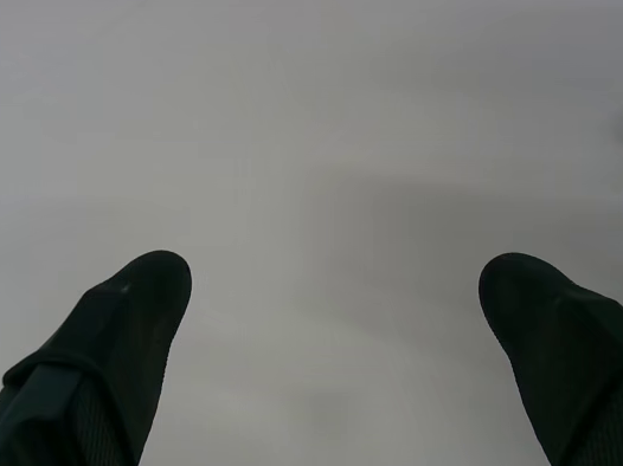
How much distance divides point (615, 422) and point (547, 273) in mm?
30

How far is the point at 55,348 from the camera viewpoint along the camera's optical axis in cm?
6.3

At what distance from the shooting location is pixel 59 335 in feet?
0.213

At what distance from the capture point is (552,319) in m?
0.078

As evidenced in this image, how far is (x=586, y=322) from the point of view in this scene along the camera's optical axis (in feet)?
0.229

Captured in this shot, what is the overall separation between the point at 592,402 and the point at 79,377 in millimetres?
71

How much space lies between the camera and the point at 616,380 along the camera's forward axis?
63 millimetres

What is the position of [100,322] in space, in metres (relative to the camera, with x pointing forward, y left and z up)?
(0.067, 0.031, -0.013)

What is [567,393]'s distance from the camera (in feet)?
0.238

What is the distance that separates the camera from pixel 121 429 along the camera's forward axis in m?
0.066

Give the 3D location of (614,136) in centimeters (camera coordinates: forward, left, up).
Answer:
(17.5, -11.3, 3.6)

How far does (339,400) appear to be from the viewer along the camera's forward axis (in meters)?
0.134

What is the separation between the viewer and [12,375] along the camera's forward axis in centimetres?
6.1

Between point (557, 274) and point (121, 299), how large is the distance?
77 millimetres

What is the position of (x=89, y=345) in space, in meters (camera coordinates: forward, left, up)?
(0.063, 0.031, -0.016)
